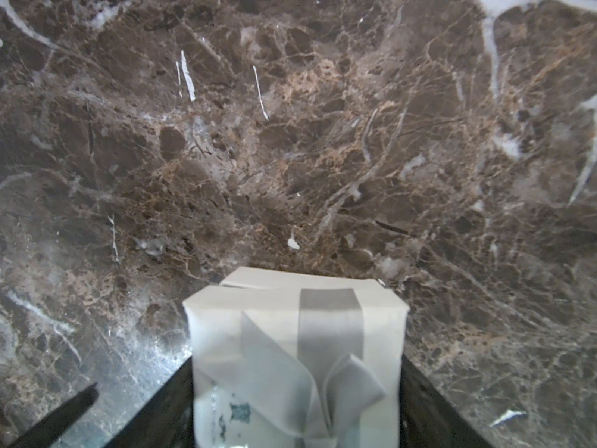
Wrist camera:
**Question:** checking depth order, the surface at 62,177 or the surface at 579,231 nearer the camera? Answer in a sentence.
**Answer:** Pretty sure it's the surface at 579,231.

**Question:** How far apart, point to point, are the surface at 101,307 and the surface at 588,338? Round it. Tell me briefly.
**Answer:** Straight line: 0.26 meters.

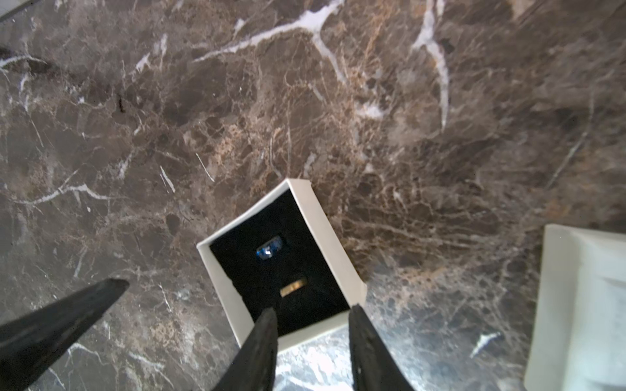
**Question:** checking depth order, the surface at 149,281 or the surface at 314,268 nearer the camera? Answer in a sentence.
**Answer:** Pretty sure it's the surface at 314,268.

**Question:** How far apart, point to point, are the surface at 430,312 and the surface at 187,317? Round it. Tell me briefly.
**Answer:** Straight line: 0.18 meters.

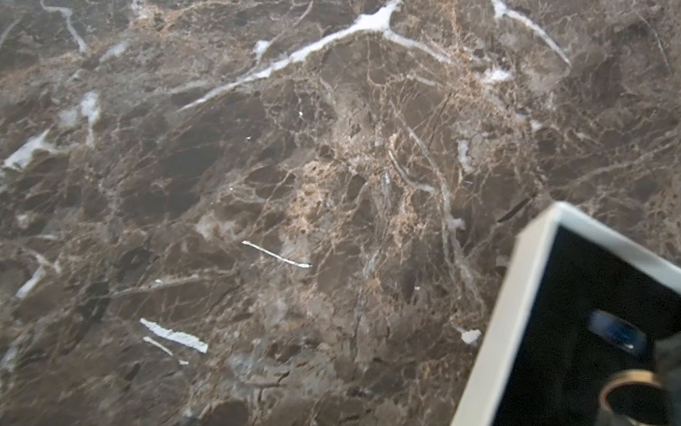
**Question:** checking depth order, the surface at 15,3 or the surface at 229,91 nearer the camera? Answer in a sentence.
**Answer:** Pretty sure it's the surface at 229,91.

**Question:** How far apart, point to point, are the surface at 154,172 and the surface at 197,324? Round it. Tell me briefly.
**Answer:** Straight line: 0.06 meters.

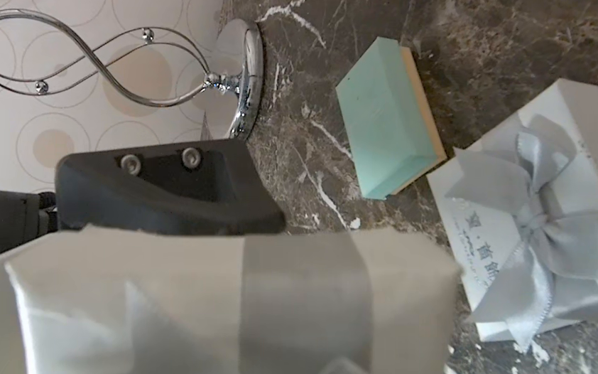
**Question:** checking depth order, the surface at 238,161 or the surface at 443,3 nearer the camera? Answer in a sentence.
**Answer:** Pretty sure it's the surface at 238,161.

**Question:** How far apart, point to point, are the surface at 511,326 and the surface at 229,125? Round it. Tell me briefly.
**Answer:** Straight line: 0.40 meters.

